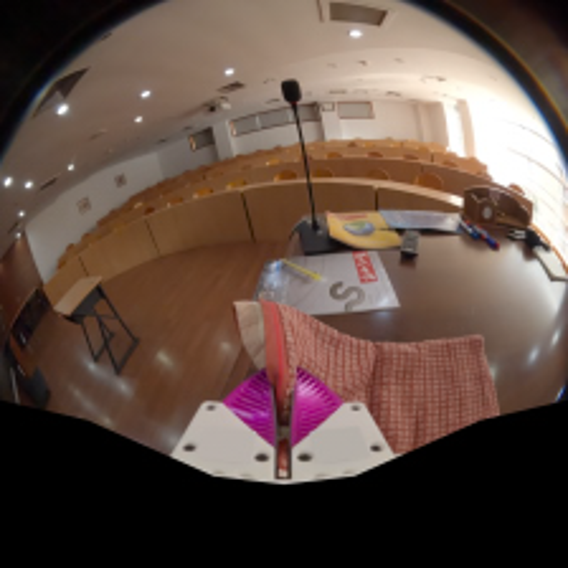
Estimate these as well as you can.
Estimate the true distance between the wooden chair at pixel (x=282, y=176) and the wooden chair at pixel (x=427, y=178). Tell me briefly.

About 208.9cm.

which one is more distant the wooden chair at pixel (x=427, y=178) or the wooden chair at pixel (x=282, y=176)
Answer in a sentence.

The wooden chair at pixel (x=282, y=176) is further.

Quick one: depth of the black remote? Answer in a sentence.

The depth is 49.4cm.

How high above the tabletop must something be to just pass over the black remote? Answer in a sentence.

Its top is 1.5cm up.

